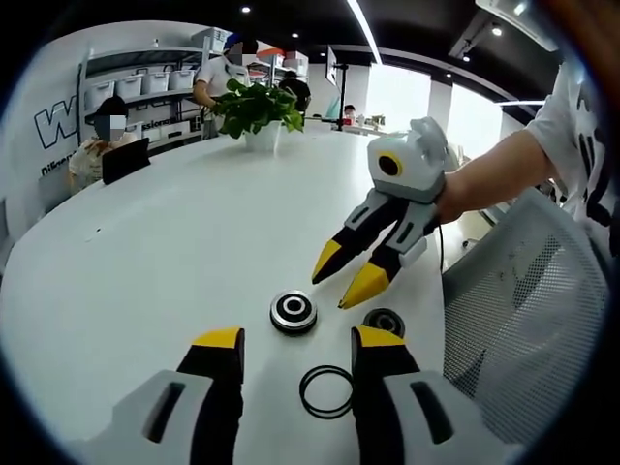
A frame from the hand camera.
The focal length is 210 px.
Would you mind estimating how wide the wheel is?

Looks like 42 millimeters.

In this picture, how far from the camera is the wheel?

169 millimeters or so.

